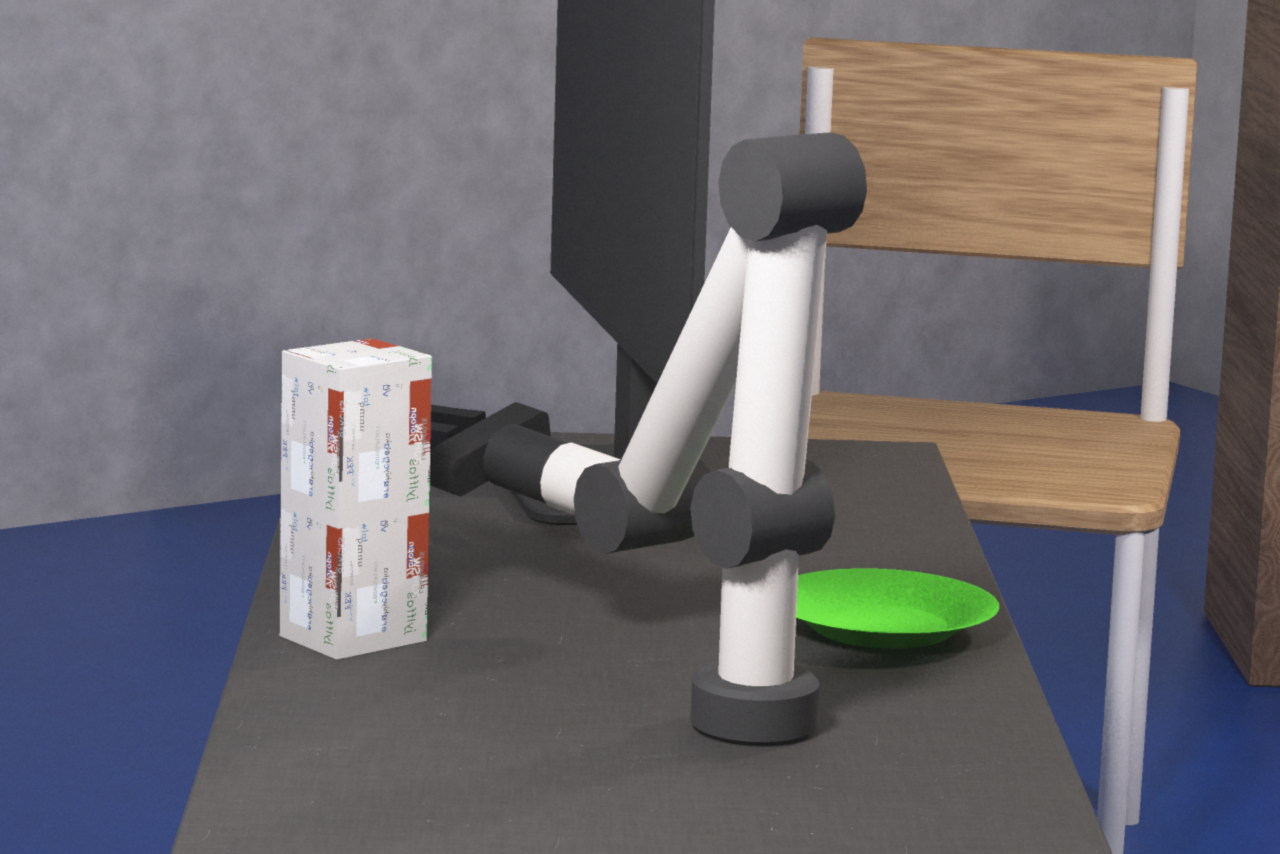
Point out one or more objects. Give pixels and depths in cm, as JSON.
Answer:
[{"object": "monitor", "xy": [631, 185], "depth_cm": 267.5}, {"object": "plate", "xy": [889, 606], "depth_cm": 246.5}]

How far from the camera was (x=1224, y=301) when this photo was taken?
5.975 meters

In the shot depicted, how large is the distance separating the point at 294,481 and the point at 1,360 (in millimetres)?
2617

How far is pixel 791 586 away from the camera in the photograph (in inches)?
85.29

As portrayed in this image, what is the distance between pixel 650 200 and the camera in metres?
2.609

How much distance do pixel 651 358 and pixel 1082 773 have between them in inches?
61.28

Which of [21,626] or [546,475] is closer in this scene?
[546,475]

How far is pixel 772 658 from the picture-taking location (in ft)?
7.114

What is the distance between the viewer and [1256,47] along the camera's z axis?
4427 millimetres

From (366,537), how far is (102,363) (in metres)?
2.701

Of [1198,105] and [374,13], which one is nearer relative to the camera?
[374,13]

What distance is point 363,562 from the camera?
2310 mm

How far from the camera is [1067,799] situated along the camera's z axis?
2.086 m

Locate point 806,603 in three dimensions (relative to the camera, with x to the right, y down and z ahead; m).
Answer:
(0.117, 0.124, 2.445)

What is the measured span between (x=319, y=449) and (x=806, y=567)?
44.5 cm

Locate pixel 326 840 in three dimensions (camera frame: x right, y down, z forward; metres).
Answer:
(-0.179, 0.235, 1.976)

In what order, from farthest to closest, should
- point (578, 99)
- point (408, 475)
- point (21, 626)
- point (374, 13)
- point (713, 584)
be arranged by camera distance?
point (374, 13) > point (21, 626) > point (578, 99) > point (713, 584) > point (408, 475)

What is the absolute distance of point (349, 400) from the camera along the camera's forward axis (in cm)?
227.6
